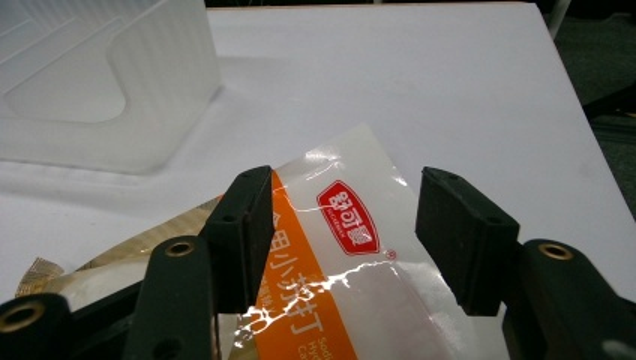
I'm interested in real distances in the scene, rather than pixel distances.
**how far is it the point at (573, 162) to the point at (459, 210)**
Looks like 0.172 m.

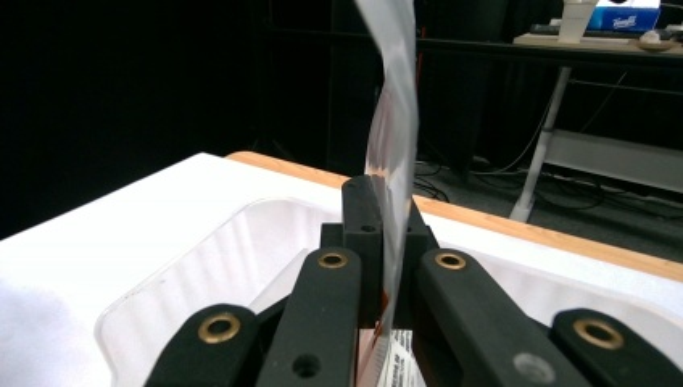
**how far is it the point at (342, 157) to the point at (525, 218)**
Looks like 0.849 m.

